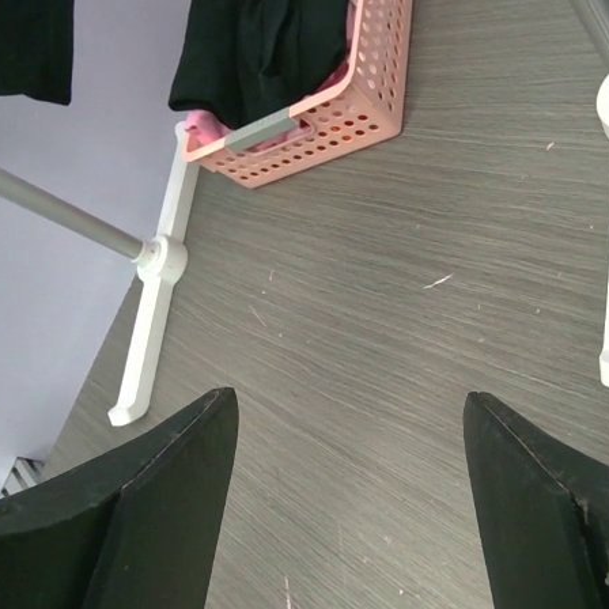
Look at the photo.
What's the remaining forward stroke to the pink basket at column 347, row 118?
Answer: Around 0.369 m to go.
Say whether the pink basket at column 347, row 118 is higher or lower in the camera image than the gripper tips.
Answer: In the camera image, the pink basket at column 347, row 118 appears higher than the gripper tips.
